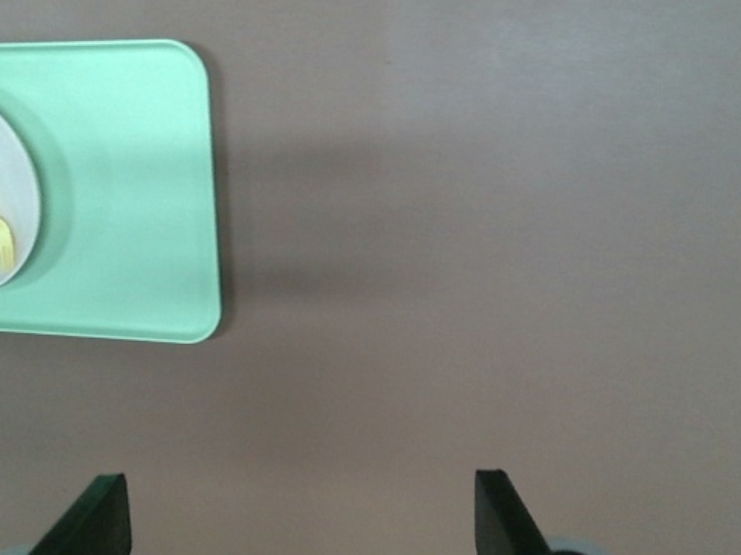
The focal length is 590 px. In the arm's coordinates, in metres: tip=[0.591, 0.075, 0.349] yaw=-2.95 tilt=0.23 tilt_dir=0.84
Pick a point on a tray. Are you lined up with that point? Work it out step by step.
Tray: at (140, 189)
Spot straight below the gripper: (400, 233)
Offset right in the picture ≈ -0.228 m
Offset up in the picture ≈ 0.036 m
Picture right, in the arm's axes = (cos(yaw), sin(yaw)) = (cos(-2.95), sin(-2.95)) = (-0.982, -0.190)
Picture up, in the arm's axes = (-sin(yaw), cos(yaw)) = (0.190, -0.982)
Move = offset right · picture right + offset up · picture up = -0.228 · (-0.982, -0.190) + 0.036 · (0.190, -0.982) = (0.231, 0.008) m
Goal = tip + move = (0.591, 0.075) + (0.231, 0.008) = (0.822, 0.083) m
Distance to move = √(0.231² + 0.008²) = 0.231 m
Lined up (within 0.02 m)? 0.231 ≥ 0.02, so no
